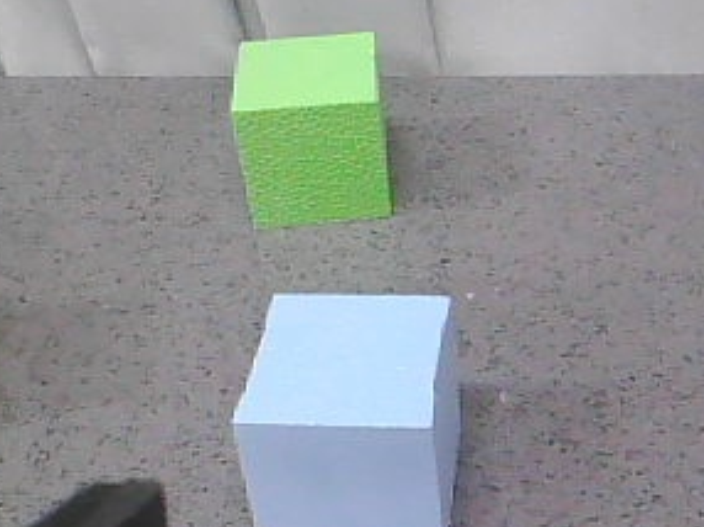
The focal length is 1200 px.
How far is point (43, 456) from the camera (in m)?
0.43
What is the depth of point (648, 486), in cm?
41.1
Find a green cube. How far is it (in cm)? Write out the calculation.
Pixel: (304, 99)
Edges: (301, 37), (318, 220)
Size in the image = √((318 − 301)² + (220 − 37)²) = 184 px
Physical size ≈ 8.3 cm
Distance = focal length × physical size ÷ size in the image = 1200 × 8.3 ÷ 184 = 54.1 cm
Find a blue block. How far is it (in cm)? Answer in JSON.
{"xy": [348, 414], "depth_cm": 35.5}
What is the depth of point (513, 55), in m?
0.64
